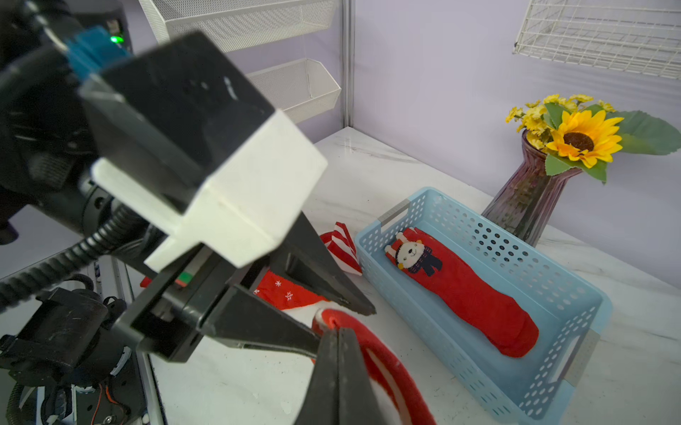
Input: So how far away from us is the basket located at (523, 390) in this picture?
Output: about 31.8cm
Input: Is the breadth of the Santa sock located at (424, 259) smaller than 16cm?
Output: yes
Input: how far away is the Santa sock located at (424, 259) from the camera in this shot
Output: about 44.0cm
